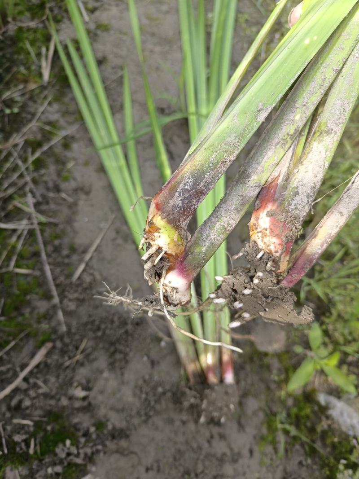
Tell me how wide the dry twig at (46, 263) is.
approx. 5mm
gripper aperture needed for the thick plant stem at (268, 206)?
approx. 24mm
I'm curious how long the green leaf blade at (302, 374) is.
approx. 36mm
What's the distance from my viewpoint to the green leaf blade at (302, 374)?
approx. 323mm
